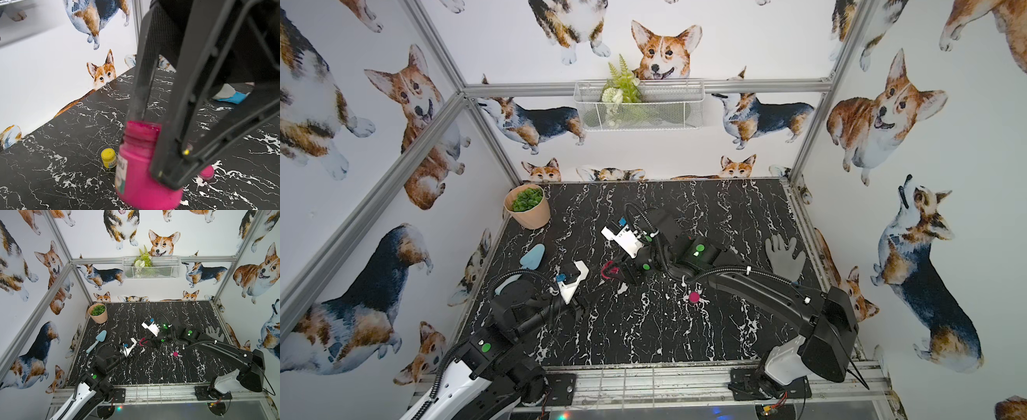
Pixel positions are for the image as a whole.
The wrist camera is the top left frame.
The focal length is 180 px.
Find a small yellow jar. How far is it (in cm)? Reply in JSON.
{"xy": [108, 157], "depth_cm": 41.0}
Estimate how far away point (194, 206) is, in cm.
34.0
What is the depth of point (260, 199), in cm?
33.3
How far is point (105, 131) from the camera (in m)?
0.537
